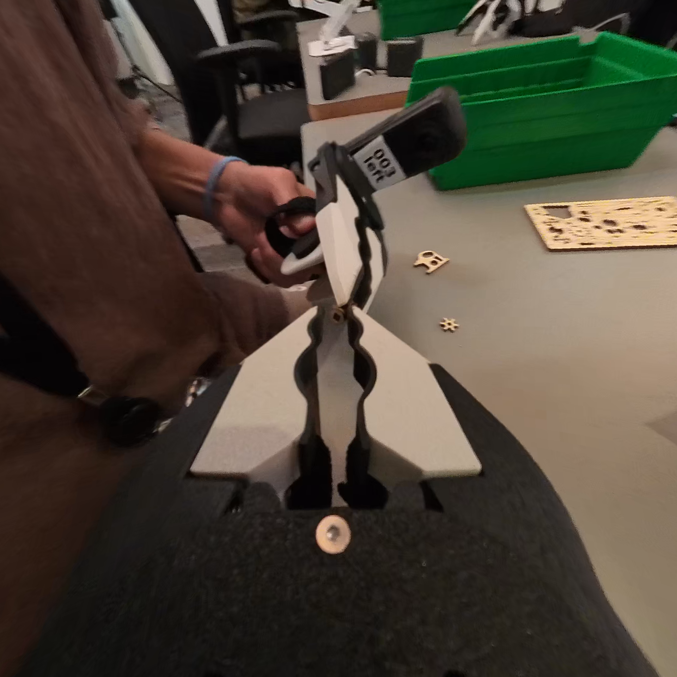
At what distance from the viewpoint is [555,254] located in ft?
1.022

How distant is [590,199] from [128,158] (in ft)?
1.617

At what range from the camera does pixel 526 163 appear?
0.380 meters

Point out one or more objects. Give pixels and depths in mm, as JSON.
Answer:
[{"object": "punched wooden parts sheet", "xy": [604, 223], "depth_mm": 326}]

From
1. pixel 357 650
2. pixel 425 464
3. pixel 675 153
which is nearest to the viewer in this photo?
pixel 357 650

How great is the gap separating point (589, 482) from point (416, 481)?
0.204m

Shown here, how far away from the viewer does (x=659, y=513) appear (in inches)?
6.87

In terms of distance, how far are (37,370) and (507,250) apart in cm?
40.2

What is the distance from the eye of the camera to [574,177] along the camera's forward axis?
1.293 feet

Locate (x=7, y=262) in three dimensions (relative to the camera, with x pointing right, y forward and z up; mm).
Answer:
(-147, 126, 34)

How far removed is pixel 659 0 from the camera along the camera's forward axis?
699 mm

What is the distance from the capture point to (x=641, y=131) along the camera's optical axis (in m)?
0.352

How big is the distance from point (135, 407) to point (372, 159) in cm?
24.5

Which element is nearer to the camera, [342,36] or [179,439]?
[179,439]

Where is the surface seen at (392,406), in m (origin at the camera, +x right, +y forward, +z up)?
(0.015, 0.079, -0.019)

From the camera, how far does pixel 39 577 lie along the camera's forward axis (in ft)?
0.420

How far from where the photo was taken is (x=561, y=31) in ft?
2.427

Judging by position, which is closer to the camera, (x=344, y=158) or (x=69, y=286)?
(x=69, y=286)
